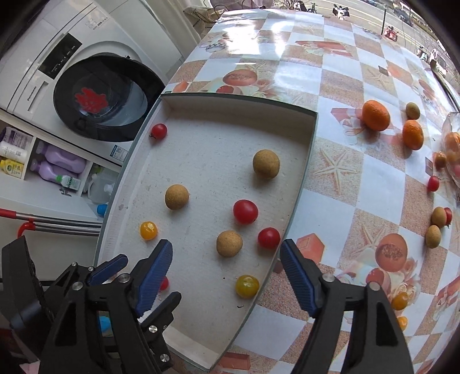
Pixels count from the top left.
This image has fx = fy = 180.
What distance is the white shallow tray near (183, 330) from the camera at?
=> 16.6 cm, roughly.
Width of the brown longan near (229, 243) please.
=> Looks like 2.4 cm.
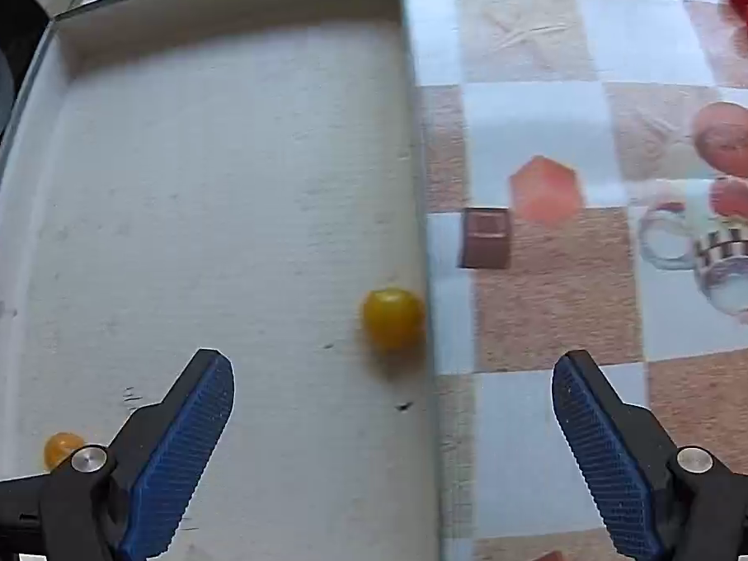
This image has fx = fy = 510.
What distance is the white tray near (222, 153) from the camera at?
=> 22.1 cm, roughly.
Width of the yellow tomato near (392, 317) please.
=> Looks like 2.1 cm.
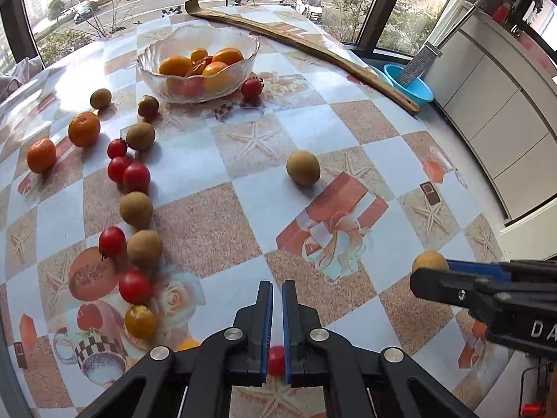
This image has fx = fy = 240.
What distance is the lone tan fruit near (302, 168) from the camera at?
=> 17.2 cm, roughly.
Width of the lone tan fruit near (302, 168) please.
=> Looks like 2.5 cm.
